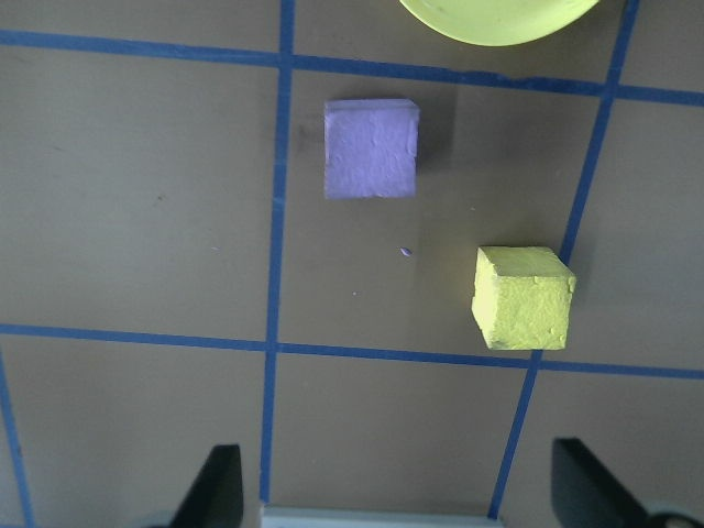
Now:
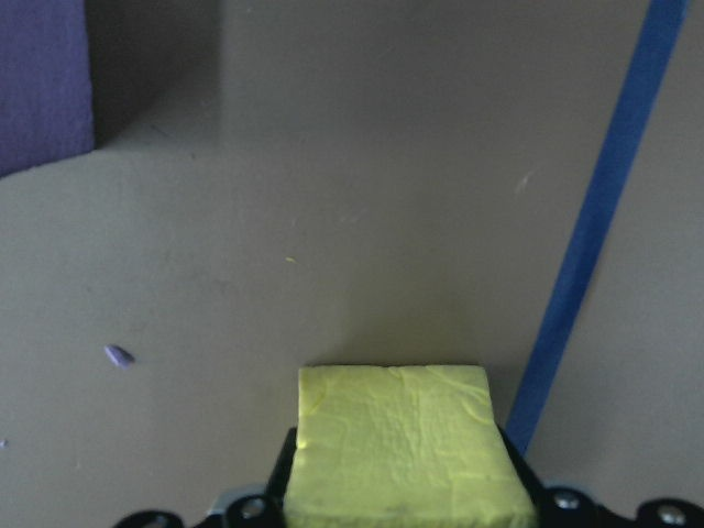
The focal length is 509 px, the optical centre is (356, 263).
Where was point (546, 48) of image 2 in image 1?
[565, 126]
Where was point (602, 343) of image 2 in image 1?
[592, 230]
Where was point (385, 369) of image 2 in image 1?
[512, 247]
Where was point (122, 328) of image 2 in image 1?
[408, 239]
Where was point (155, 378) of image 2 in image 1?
[418, 259]
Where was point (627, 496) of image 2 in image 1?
[608, 296]
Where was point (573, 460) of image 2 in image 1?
[584, 281]
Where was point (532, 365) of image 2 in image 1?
[565, 242]
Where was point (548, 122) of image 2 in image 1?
[567, 150]
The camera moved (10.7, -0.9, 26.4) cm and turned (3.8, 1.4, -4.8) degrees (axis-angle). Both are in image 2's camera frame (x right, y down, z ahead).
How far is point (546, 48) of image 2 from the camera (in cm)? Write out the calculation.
Match in image 1: (565, 126)
Lens distortion: small
Corrected for the turn = (565, 126) rotated by (-3.8, -1.4, 4.8) degrees = (557, 180)
Shift in y = 180 − 48 = 132 px
Pixels from centre = 180 − 263 = -83 px
Depth = (focal length × move down − pixels from centre × move ahead) ÷ shift = (509 × (-0.9) − (-83) × 26.4) ÷ 132 = (-458.1 − (-2191.2)) ÷ 132 = 1733.1 ÷ 132 = 13.1 cm
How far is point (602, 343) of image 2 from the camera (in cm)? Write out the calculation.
Match in image 1: (592, 230)
Lens distortion: small
Corrected for the turn = (592, 230) rotated by (-3.8, -1.4, 4.8) degrees = (577, 283)
Shift in y = 283 − 343 = -60 px
Pixels from centre = 283 − 263 = 20 px
Depth = (focal length × move down − pixels from centre × move ahead) ÷ shift = (509 × (-0.9) − 20 × 26.4) ÷ (-60) = (-458.1 − 528) ÷ (-60) = -986.1 ÷ (-60) = 16.4 cm
